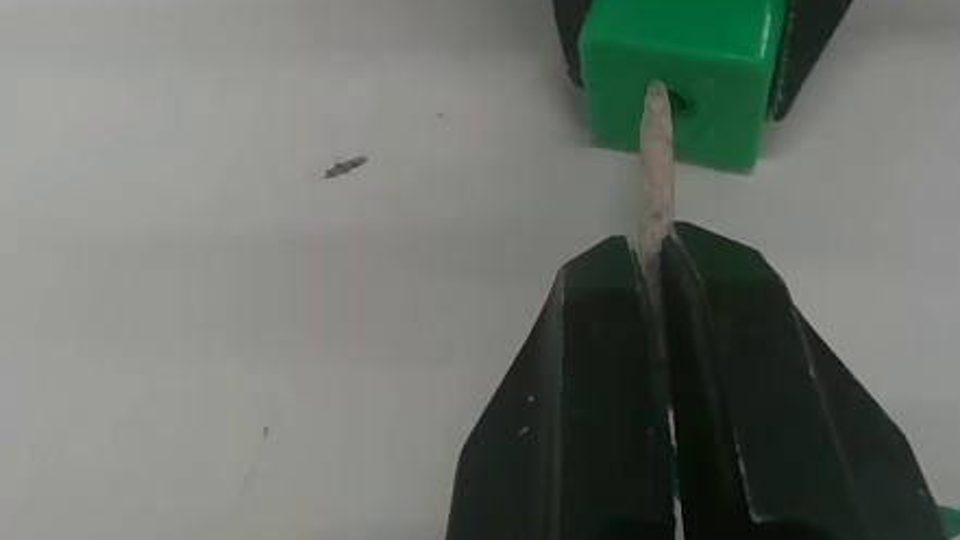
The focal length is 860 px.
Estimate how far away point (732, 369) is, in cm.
6.7
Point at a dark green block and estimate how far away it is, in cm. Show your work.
Position in the image: (682, 66)
Endpoints: (586, 15), (780, 54)
Size in pixels = √((780 - 586)² + (54 - 15)²) = 198 px
Actual size ≈ 2.9 cm
Depth = focal length × actual size / size in pixels = 860 × 2.9 / 198 = 12.6 cm
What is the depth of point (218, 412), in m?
0.124
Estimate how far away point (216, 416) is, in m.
0.124
